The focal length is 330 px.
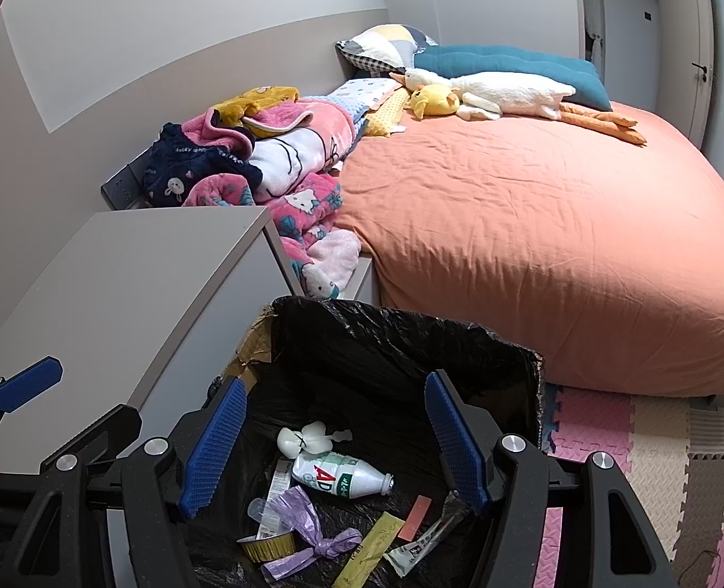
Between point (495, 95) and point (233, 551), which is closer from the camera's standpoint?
point (233, 551)

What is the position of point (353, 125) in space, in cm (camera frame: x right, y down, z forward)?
(-2.1, -54.0, 96.8)

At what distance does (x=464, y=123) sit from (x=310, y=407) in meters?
1.146

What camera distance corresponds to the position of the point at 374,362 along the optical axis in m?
0.385

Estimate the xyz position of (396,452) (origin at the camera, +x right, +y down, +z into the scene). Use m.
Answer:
(0.052, 0.221, 0.425)

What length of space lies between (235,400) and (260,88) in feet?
3.334

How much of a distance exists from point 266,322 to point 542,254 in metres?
0.594

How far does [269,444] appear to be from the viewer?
1.385 ft

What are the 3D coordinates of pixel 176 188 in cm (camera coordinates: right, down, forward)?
(-36.8, -21.4, 56.7)

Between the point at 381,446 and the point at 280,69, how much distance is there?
125.5 centimetres

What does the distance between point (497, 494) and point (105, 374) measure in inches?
12.97

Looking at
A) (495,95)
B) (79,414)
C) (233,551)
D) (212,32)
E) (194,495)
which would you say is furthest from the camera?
(495,95)

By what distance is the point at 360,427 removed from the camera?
455 millimetres

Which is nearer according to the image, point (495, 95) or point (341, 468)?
point (341, 468)

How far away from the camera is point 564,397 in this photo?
832mm

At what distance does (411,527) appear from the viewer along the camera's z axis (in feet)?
1.136

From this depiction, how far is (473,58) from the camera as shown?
130.0cm

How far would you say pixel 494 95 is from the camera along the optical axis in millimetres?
1116

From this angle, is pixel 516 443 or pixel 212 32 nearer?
pixel 516 443

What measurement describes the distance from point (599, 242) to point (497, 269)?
284mm

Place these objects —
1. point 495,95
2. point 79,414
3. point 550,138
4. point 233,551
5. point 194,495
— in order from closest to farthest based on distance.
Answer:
point 194,495
point 79,414
point 233,551
point 550,138
point 495,95

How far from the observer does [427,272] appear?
2.418 ft

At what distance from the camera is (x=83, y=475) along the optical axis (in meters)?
0.058
